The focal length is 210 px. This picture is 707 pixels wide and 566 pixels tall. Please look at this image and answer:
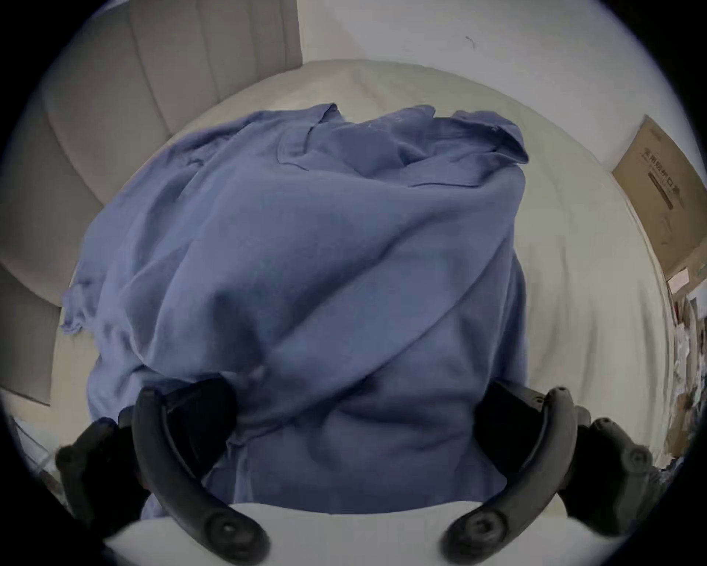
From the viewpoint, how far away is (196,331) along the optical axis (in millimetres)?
67

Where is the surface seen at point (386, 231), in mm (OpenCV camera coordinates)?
(11, -18, 70)

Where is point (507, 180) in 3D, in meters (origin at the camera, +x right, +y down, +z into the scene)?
(0.077, -0.052, 0.078)

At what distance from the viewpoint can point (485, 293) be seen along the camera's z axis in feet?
0.24

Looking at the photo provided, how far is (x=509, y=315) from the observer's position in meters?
0.08

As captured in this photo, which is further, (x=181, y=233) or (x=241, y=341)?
(x=181, y=233)

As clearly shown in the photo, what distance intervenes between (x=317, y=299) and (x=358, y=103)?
0.24 meters

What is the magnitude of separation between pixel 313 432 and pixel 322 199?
86mm

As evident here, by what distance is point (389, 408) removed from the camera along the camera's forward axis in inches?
2.47

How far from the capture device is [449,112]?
18.5 centimetres

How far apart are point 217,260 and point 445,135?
144 mm

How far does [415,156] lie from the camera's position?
3.93 inches

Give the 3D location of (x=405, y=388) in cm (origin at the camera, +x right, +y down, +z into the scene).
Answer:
(1.7, 3.5, 6.3)

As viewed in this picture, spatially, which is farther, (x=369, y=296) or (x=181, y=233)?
(x=181, y=233)

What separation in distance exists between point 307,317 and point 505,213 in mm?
94

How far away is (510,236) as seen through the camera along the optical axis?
0.252 ft

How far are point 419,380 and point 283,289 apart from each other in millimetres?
56

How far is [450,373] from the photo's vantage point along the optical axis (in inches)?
2.56

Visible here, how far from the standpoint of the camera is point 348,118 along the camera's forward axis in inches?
6.36

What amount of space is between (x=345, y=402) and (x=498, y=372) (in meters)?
0.07

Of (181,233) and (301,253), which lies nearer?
(301,253)
